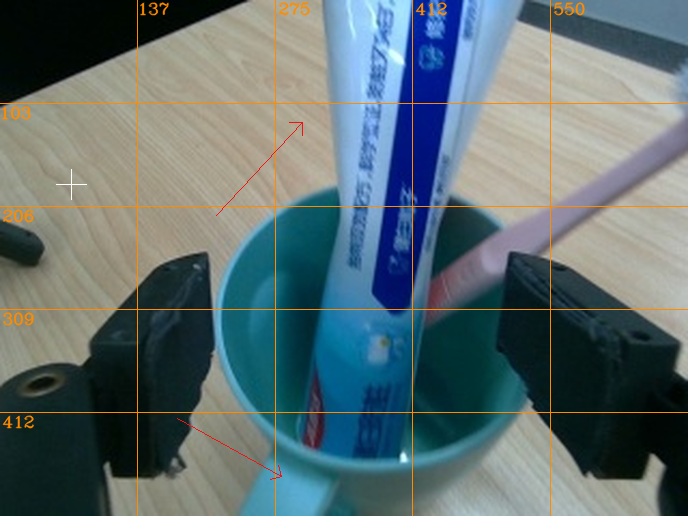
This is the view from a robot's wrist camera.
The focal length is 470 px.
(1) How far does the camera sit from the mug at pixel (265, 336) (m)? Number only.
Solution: 0.153
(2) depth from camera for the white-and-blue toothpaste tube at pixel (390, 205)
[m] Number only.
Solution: 0.113
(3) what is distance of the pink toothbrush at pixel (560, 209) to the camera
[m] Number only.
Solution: 0.114
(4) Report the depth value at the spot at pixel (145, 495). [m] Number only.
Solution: 0.188
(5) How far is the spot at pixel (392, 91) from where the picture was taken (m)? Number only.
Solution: 0.107
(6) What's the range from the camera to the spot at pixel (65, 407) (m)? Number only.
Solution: 0.059
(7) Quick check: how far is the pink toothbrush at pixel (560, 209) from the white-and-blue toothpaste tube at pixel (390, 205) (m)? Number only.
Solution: 0.040
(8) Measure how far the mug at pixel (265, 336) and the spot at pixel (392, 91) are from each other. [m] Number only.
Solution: 0.087
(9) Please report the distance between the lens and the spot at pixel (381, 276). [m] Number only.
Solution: 0.118
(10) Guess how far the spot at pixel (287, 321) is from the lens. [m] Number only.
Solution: 0.163
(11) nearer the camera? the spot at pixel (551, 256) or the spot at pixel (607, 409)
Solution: spot at pixel (607, 409)
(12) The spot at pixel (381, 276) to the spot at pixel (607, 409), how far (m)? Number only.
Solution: 0.058
